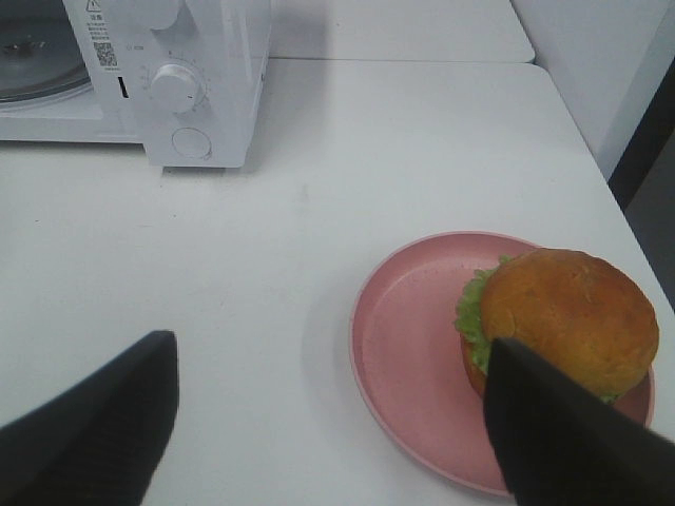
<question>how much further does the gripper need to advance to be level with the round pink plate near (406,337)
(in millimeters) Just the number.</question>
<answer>246</answer>
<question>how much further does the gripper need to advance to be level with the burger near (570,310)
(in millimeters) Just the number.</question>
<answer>174</answer>
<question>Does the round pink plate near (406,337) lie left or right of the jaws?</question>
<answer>right</answer>
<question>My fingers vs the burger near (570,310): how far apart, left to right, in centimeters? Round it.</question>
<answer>13 to the right</answer>
